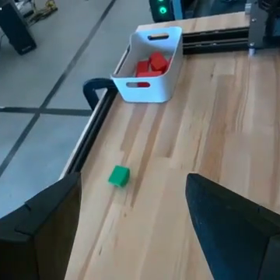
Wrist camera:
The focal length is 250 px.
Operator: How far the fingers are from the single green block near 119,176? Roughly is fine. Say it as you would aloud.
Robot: thirty-seven centimetres
